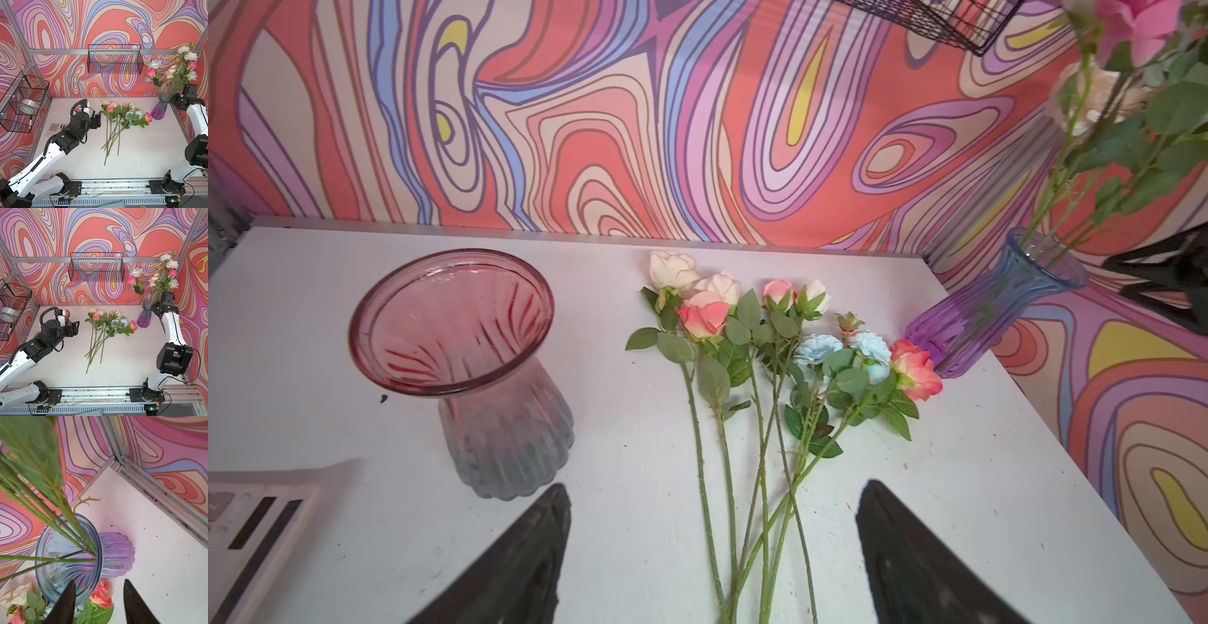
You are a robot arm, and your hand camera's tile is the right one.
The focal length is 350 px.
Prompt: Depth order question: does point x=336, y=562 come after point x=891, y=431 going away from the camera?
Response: No.

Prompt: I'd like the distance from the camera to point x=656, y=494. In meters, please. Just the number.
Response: 0.367

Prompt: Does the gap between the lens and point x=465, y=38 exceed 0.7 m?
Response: No.

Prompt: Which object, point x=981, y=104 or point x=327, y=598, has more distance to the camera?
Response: point x=981, y=104

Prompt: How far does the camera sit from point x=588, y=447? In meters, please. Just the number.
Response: 0.377

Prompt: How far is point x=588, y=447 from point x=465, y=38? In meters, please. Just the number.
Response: 0.445

